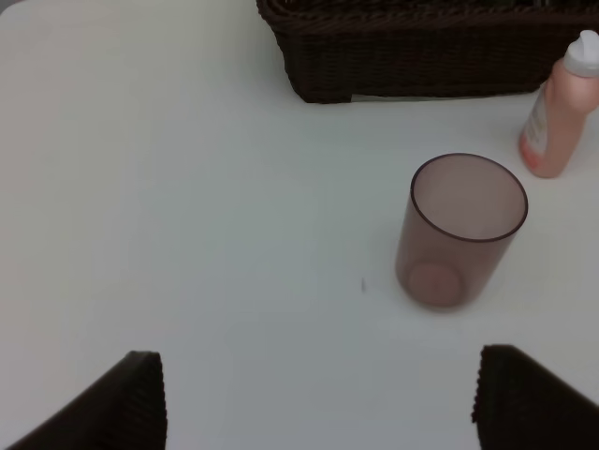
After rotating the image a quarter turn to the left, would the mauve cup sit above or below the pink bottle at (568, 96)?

below

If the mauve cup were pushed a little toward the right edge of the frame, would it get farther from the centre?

yes

